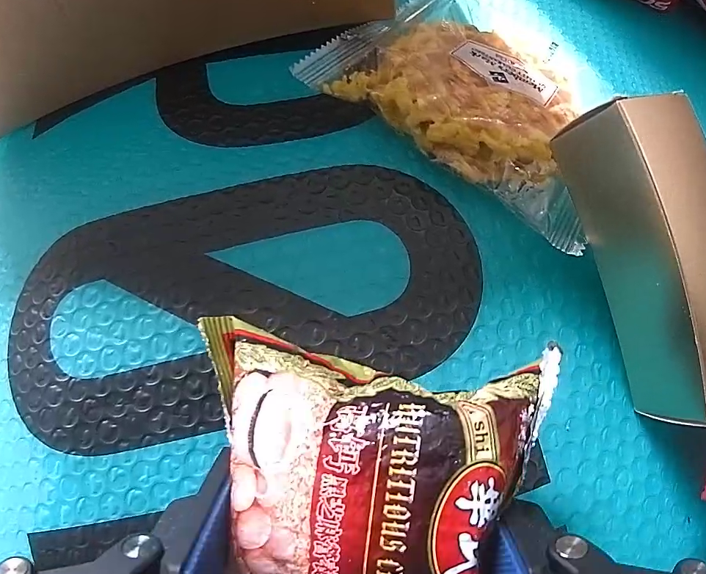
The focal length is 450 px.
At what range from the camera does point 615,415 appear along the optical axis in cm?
13.0

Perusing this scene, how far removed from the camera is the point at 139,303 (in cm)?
13.5

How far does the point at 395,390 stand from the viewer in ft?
0.288

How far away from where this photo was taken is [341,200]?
0.153 meters

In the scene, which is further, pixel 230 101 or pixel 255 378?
pixel 230 101

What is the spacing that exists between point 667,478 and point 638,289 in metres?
0.071

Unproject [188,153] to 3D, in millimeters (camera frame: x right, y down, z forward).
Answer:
(-62, -52, 157)

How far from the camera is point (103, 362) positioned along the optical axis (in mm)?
126

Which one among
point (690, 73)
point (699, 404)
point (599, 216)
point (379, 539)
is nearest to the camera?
point (379, 539)

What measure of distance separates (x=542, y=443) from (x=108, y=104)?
217 mm

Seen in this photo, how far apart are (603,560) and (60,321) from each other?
0.548 feet

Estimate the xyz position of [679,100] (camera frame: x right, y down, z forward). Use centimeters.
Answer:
(10.3, -6.3, 10.6)

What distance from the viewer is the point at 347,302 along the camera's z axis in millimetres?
139

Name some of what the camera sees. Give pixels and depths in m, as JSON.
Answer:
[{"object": "gold box", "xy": [661, 243], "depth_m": 0.104}, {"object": "open cardboard box", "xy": [147, 1], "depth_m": 0.134}, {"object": "teal mat", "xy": [279, 258], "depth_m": 0.143}]

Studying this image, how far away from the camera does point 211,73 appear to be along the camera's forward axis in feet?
0.570

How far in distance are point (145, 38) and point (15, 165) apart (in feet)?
0.271

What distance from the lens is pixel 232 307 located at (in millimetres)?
136

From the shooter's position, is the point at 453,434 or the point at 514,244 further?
the point at 514,244
